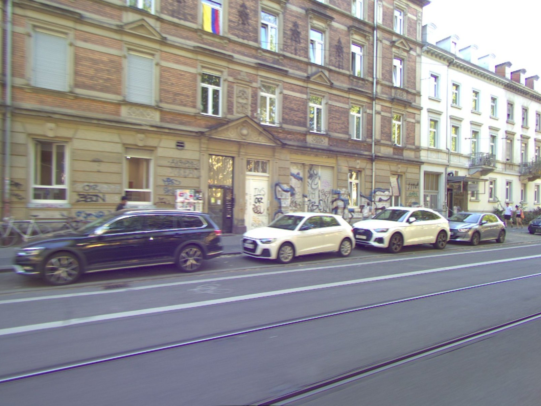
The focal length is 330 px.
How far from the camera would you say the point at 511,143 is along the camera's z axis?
105ft

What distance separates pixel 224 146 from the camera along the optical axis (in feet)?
51.3

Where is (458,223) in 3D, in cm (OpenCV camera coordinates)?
(859, 90, 1566)

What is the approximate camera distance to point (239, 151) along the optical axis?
52.5 feet

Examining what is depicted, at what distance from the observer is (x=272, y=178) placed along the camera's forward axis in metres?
17.1

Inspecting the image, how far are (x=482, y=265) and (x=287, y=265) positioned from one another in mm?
5234

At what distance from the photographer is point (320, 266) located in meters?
8.88

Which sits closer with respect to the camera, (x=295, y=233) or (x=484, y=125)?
(x=295, y=233)

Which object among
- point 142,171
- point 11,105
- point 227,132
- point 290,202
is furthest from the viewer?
point 290,202

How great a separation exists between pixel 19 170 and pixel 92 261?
6887 millimetres

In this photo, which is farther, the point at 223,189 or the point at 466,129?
the point at 466,129

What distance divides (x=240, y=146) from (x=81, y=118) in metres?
6.81

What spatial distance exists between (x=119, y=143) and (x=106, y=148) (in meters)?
0.51

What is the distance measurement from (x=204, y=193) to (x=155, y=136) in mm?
3179

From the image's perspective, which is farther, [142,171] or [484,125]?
[484,125]

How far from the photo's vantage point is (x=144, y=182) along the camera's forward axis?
15.5 m

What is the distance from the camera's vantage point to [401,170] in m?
22.9

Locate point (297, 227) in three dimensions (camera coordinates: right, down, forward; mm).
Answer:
(817, 713, 10110)

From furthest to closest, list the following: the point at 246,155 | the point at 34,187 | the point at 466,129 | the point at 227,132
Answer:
the point at 466,129
the point at 246,155
the point at 227,132
the point at 34,187

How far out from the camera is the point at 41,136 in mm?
11806

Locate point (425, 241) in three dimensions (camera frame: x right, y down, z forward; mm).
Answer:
(6937, 1681, 15287)

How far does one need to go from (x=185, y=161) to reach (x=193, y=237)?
715cm

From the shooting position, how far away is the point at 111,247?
7.24 meters
